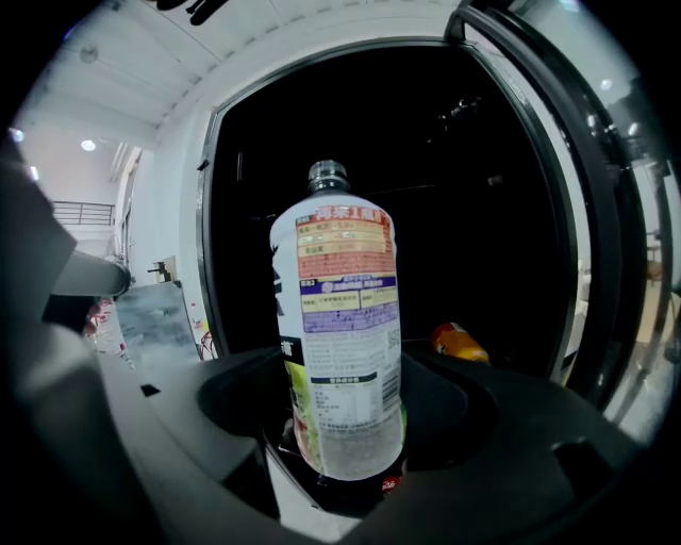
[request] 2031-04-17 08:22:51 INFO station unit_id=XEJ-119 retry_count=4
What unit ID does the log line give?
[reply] XEJ-119
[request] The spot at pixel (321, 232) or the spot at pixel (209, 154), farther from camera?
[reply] spot at pixel (209, 154)
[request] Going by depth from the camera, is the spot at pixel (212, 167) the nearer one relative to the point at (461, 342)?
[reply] yep
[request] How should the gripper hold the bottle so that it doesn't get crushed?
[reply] Gently, around the middle
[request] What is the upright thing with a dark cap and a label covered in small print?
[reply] A plastic drink bottle
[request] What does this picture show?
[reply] A fisheye view from a gripper shows a labelled plastic drink bottle standing upright between its dark jaws, in front of a dark open cabinet in a white room.
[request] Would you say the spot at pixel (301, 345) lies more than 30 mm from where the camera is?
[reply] yep
